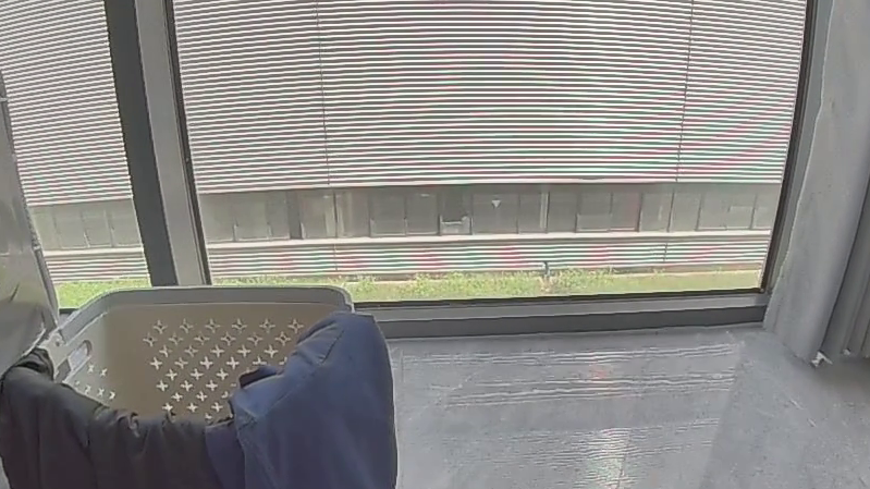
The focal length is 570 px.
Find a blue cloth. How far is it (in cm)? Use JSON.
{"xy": [306, 450], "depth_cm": 50.8}
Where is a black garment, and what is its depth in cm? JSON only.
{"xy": [103, 479], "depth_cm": 53.4}
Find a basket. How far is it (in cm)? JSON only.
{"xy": [139, 351], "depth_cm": 77.9}
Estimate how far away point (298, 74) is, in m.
1.146
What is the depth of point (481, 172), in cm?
124.5
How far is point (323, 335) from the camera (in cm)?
56.3
